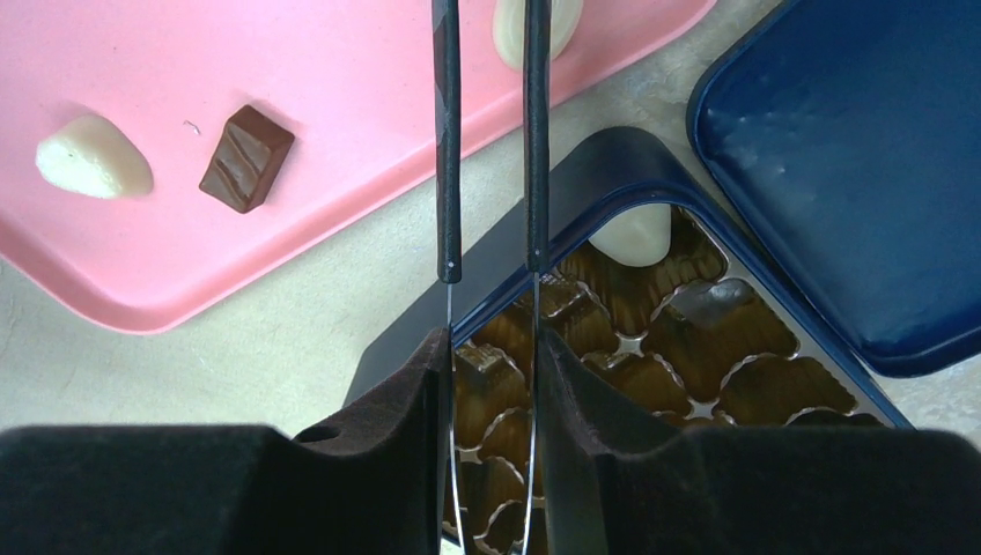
> If you were moving the chocolate at <257, 141> instead, would you move it right or left, as the camera sees it, to put it dead centre?
right
> Gripper shoves the chocolate at <257, 141> sideways, camera view: which way does it go, left or right?
left
